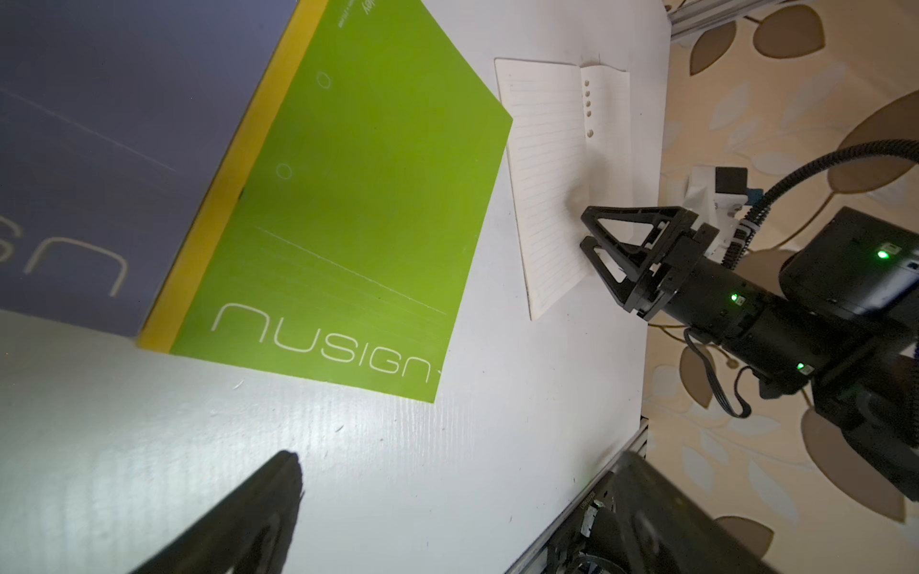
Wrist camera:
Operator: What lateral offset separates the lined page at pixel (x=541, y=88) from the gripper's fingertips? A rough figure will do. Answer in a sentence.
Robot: The TCP must translate sideways to align with the lined page at pixel (x=541, y=88), by 3 inches right.
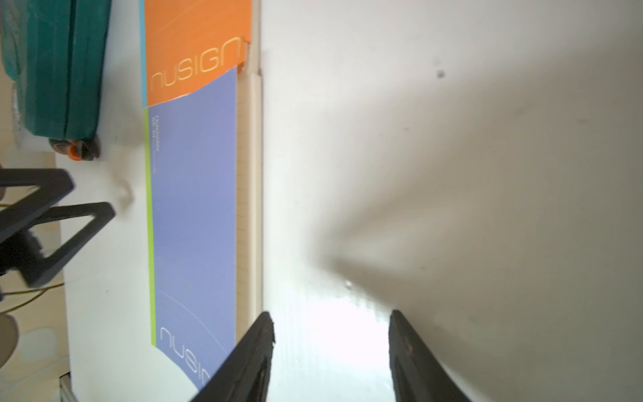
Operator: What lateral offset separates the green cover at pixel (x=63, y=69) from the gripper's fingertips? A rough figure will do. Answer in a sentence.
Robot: The TCP must translate sideways to align with the green cover at pixel (x=63, y=69), by 11 inches left.
